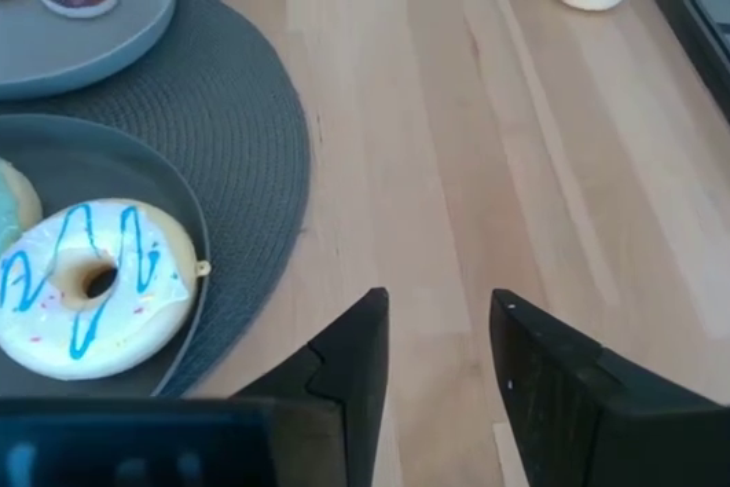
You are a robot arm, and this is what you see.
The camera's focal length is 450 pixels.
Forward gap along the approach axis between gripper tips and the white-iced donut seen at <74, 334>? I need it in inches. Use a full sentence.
The forward offset of the white-iced donut seen at <74, 334> from the gripper's fingertips along the approach axis is 2.2 inches.
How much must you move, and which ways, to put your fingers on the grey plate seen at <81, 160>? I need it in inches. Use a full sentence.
My fingers reach the grey plate seen at <81, 160> once I move 7.4 inches to the left, 0.6 inches up and 5.9 inches forward.
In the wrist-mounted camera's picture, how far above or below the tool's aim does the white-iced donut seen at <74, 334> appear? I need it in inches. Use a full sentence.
On the wrist cam picture, the white-iced donut seen at <74, 334> is away from where the fingers aim, vertically, by 1.5 inches down.
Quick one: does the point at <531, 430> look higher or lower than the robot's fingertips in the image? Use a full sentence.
The point at <531, 430> is lower in the image.
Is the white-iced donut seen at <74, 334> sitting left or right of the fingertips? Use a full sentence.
With respect to the fingers, the white-iced donut seen at <74, 334> is located on the left.
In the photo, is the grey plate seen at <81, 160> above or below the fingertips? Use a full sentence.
In the photo, the grey plate seen at <81, 160> is above the fingertips.
